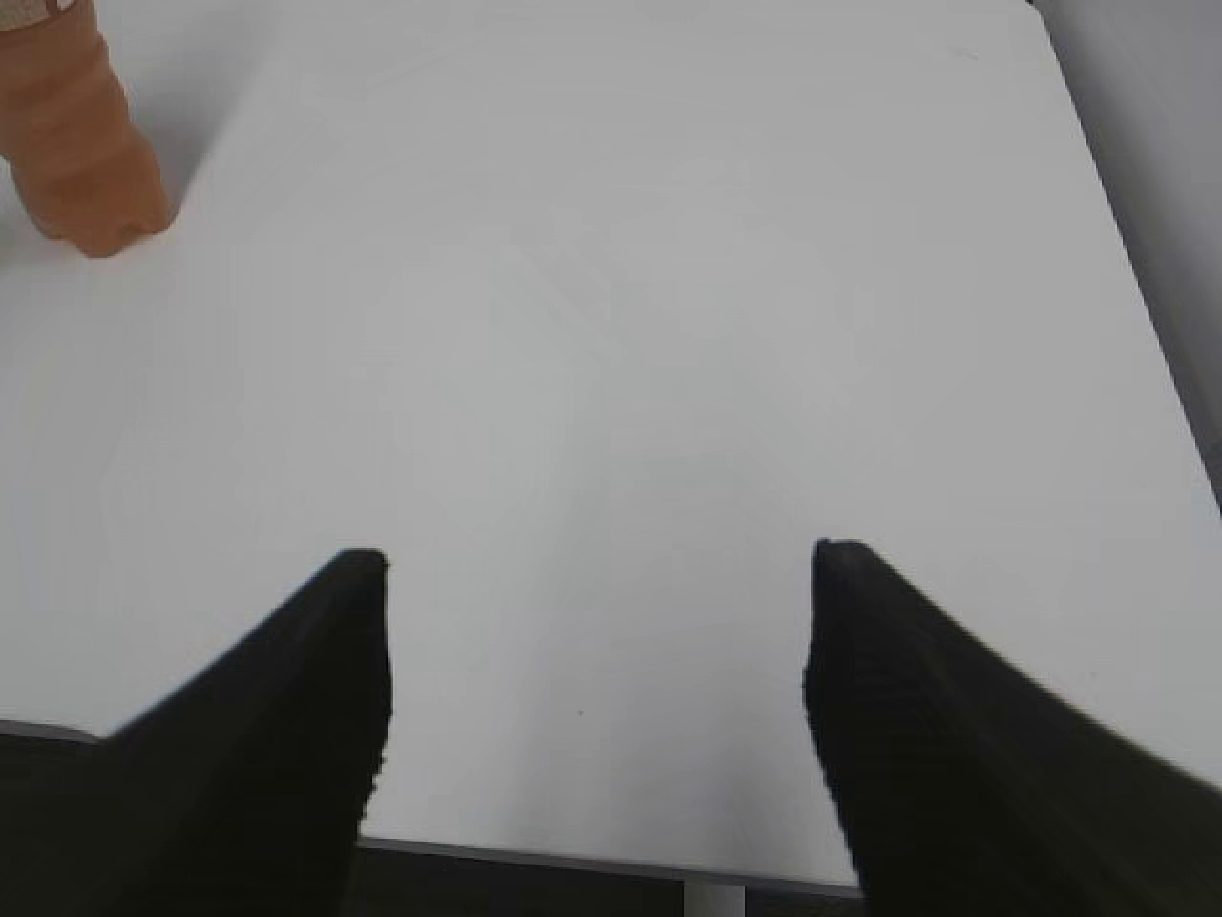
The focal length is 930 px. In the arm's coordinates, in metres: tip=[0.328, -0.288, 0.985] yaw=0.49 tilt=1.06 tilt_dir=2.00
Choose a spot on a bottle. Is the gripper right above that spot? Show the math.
Bottle: pixel (86, 172)
Where the gripper would land: (525, 909)
Offset right in the image ≈ -0.202 m
Offset up in the image ≈ 0.284 m
Image right, in the arm's axes = (cos(yaw), sin(yaw)) = (cos(0.49), sin(0.49)) = (0.882, 0.471)
Image up, in the arm's axes = (-sin(yaw), cos(yaw)) = (-0.471, 0.882)
Move = offset right × image right + offset up × image up = -0.202 × (0.882, 0.471) + 0.284 × (-0.471, 0.882) = (-0.312, 0.155) m
New position = tip + move = (0.328, -0.288) + (-0.312, 0.155) = (0.016, -0.133) m
Length of the move = √((-0.312)² + 0.155²) = 0.348 m
Lined up (within 0.02 m)? 0.348 ≥ 0.02, so no
